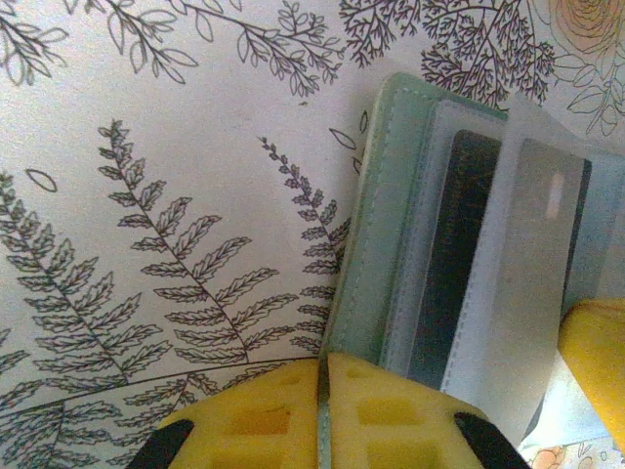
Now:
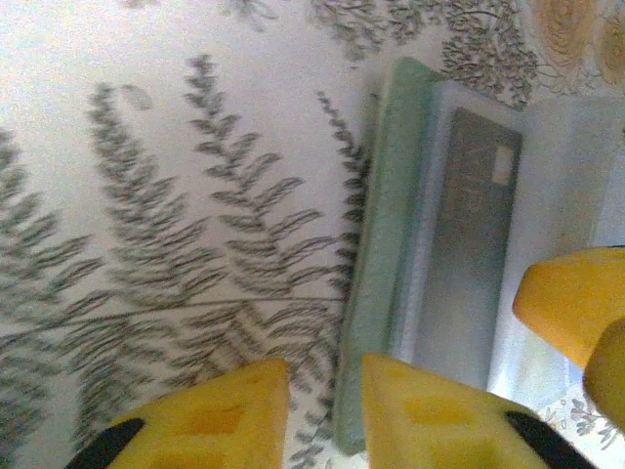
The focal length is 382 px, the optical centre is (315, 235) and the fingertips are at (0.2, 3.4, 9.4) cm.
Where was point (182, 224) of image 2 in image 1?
[112, 303]
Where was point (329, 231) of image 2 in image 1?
[288, 287]
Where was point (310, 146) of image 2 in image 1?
[255, 200]
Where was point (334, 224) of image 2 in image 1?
[293, 279]
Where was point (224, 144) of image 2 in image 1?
[151, 214]
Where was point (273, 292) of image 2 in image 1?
[226, 359]
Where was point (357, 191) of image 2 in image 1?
[321, 240]
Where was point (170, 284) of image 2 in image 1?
[107, 365]
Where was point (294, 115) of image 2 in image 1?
[232, 170]
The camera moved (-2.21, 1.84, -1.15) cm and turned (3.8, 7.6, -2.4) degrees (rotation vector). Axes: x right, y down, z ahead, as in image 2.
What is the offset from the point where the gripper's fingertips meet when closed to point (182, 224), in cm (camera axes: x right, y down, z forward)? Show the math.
Same point in image 1: (112, 303)
Lens distortion: small
Without the rotation = (112, 303) rotated by (-3.8, -7.6, 2.4) degrees = (34, 326)
Disparity in x = 34 - 182 = -148 px
Pixels from centre = 34 - 315 = -281 px
Depth = (focal length * move right - pixels from centre * move ahead) / disparity = (382 * (-2.21) - (-281) * (-1.15)) / (-148) = (-844.22 - 323.15) / (-148) = -1167.37 / (-148) = 7.9 cm
Right of the camera = (x - centre x) * depth / focal length = (182 - 315) * 7.9 / 382 = -2.8 cm
Down from the camera = (y - centre y) * depth / focal length = (224 - 235) * 7.9 / 382 = -0.2 cm
From the fingertips = (right, down, depth) - fingertips = (-2.8, -0.2, 7.9) - (0.2, 3.4, 9.4) = (-3.0, -3.6, -1.5) cm
Would the fingertips close on that exact spot? no
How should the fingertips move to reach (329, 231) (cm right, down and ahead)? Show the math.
Same point in image 1: (288, 287)
Lens distortion: small
Without the rotation = (288, 287) rotated by (-3.8, -7.6, 2.4) degrees = (233, 312)
Disparity in x = 233 - 329 = -96 px
Pixels from centre = 233 - 315 = -82 px
Depth = (focal length * move right - pixels from centre * move ahead) / disparity = (382 * (-2.21) - (-82) * (-1.15)) / (-96) = (-844.22 - 94.3) / (-96) = -938.52 / (-96) = 9.8 cm
Right of the camera = (x - centre x) * depth / focal length = (329 - 315) * 9.8 / 382 = 0.4 cm
Down from the camera = (y - centre y) * depth / focal length = (231 - 235) * 9.8 / 382 = -0.1 cm
From the fingertips = (right, down, depth) - fingertips = (0.4, -0.1, 9.8) - (0.2, 3.4, 9.4) = (0.2, -3.5, 0.4) cm
Would the fingertips close on that exact spot? no
